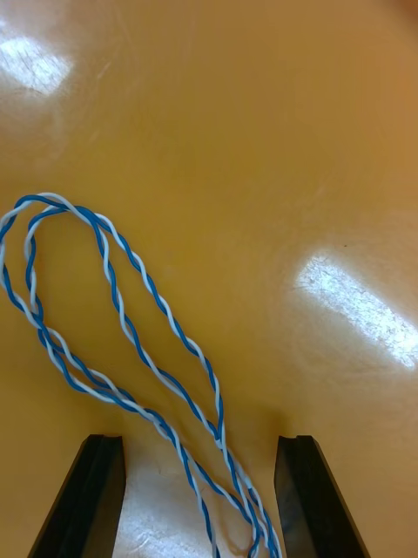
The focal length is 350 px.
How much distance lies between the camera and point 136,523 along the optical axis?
109mm

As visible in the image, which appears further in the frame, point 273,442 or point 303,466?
point 273,442

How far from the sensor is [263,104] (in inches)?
3.56

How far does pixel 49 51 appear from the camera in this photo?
8.4cm

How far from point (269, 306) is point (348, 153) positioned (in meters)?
0.048

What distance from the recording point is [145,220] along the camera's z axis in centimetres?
9.3

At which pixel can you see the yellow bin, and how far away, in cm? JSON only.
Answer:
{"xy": [261, 131], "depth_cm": 9.2}

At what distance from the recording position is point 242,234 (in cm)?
9.6

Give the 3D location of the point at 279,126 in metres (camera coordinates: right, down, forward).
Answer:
(0.021, -0.041, 0.092)

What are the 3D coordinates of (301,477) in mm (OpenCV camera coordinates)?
(25, 49, 84)

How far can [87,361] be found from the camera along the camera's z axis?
9.8 cm

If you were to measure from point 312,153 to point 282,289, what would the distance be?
0.125ft

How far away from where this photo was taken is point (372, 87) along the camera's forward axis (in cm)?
9.2

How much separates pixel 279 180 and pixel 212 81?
0.102 ft

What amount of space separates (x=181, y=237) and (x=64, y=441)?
2.76 inches

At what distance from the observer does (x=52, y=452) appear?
10.2 cm
